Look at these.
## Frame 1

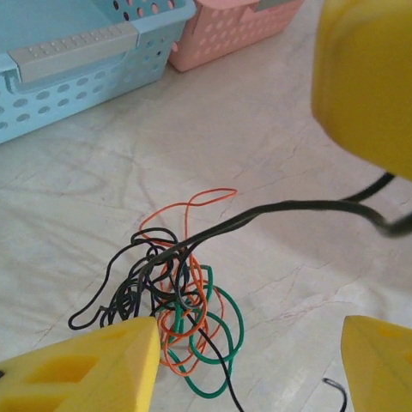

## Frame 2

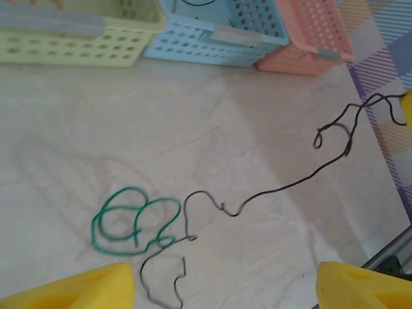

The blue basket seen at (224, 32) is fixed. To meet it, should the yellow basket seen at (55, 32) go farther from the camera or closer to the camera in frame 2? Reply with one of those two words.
Farther

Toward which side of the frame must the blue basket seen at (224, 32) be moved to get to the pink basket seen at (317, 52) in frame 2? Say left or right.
Right

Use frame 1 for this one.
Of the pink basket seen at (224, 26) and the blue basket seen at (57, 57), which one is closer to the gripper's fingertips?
The blue basket

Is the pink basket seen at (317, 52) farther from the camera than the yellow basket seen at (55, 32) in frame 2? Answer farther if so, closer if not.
Farther

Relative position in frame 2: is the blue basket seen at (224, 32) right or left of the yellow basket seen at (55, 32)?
Right

